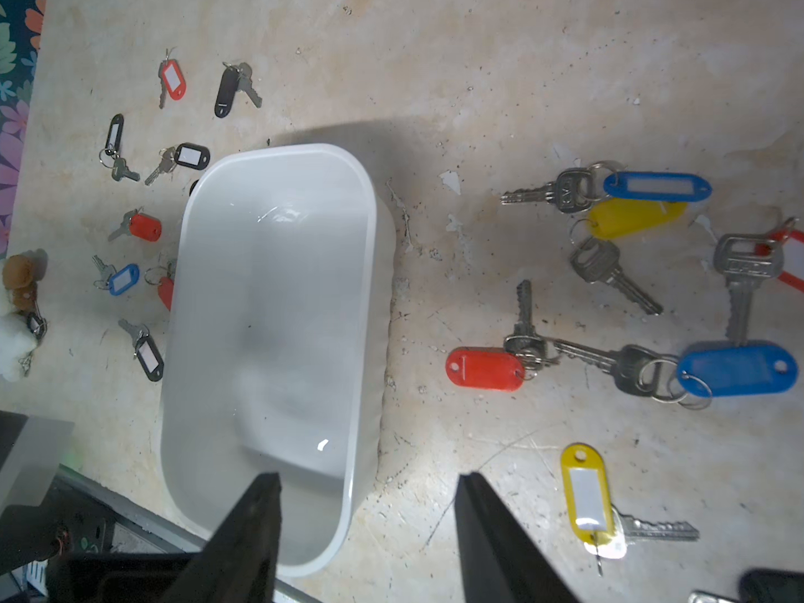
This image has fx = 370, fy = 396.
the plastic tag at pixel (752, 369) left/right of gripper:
right
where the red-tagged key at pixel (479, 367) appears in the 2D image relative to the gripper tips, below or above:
above
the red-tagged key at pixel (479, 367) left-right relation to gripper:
right
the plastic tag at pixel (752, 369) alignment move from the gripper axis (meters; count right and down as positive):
[0.20, 0.03]
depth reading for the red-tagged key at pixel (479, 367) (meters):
0.24
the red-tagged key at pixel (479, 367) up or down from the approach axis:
down
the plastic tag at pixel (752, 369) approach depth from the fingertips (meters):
0.08
